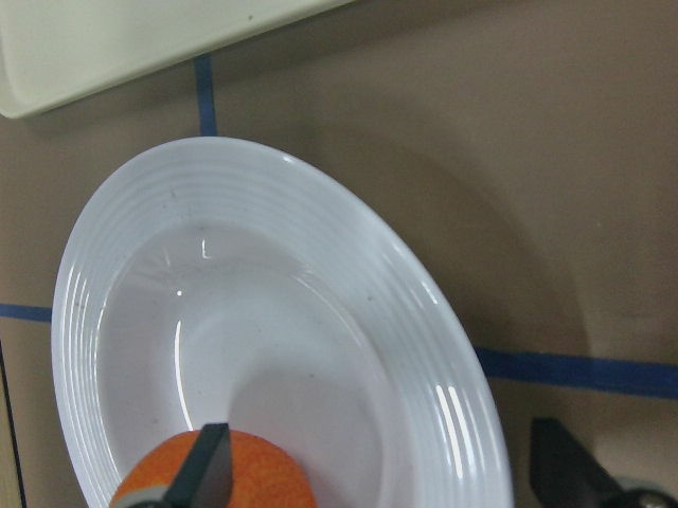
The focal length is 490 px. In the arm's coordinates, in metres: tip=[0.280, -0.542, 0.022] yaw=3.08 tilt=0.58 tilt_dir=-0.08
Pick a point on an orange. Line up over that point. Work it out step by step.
Orange: pixel (269, 481)
Where the gripper would land: (389, 425)
Error right in the image ~ -0.038 m
Error up in the image ~ -0.021 m
Image right, in the arm's axes = (cos(yaw), sin(yaw)) = (cos(3.08), sin(3.08)) = (-0.998, 0.062)
Image up, in the arm's axes = (-sin(yaw), cos(yaw)) = (-0.062, -0.998)
Move = error right * image right + error up * image up = -0.038 * (-0.998, 0.062) + (-0.021) * (-0.062, -0.998) = (0.039, 0.019) m
Target = tip + move = (0.280, -0.542) + (0.039, 0.019) = (0.319, -0.523) m
Distance to move = sqrt(0.039**2 + 0.019**2) = 0.043 m
Lined up to begin with (within 0.02 m)? 0.043 >= 0.02, so no
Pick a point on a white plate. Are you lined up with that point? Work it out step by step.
White plate: pixel (234, 290)
Where the gripper would land: (389, 425)
Error right in the image ~ -0.073 m
Error up in the image ~ 0.041 m
Image right, in the arm's axes = (cos(yaw), sin(yaw)) = (cos(3.08), sin(3.08)) = (-0.998, 0.062)
Image up, in the arm's axes = (-sin(yaw), cos(yaw)) = (-0.062, -0.998)
Move = error right * image right + error up * image up = -0.073 * (-0.998, 0.062) + 0.041 * (-0.062, -0.998) = (0.070, -0.045) m
Target = tip + move = (0.280, -0.542) + (0.070, -0.045) = (0.350, -0.587) m
Distance to move = sqrt(0.070**2 + (-0.045)**2) = 0.083 m
Lined up (within 0.02 m)? 0.083 >= 0.02, so no
